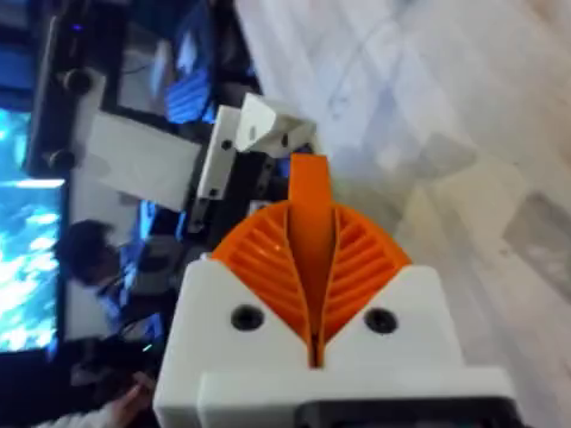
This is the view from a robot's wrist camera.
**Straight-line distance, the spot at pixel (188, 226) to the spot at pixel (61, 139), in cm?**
About 11.0 centimetres.

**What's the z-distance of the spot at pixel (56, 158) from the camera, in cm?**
About 31.5 centimetres.

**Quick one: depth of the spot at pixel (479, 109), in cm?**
About 31.3 centimetres.

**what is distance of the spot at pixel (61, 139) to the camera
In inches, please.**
About 12.5 inches.

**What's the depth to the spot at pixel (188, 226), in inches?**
About 13.9 inches.

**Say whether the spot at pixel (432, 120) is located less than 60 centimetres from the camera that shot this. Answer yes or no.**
Yes.

